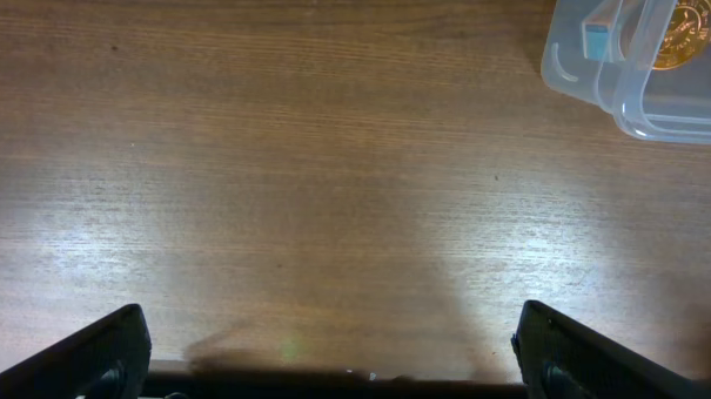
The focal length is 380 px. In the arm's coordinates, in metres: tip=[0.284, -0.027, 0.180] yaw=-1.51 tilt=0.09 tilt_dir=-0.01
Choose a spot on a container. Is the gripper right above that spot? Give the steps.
Container: pixel (629, 29)
Spot straight below the gripper: (334, 140)
Gap right in the image: about 0.131 m
Gap up in the image: about 0.072 m
Image right, in the arm's axes = (cos(yaw), sin(yaw)) = (cos(-1.51), sin(-1.51)) = (0.061, -0.998)
Image up, in the arm's axes = (-sin(yaw), cos(yaw)) = (0.998, 0.061)
Move = gap right * image right + gap up * image up = 0.131 * (0.061, -0.998) + 0.072 * (0.998, 0.061) = (0.080, -0.126) m
Goal = tip + move = (0.284, -0.027) + (0.080, -0.126) = (0.364, -0.153) m
Length of the move = sqrt(0.080^2 + (-0.126)^2) = 0.149 m
Lined up (within 0.02 m)? 0.149 >= 0.02, so no
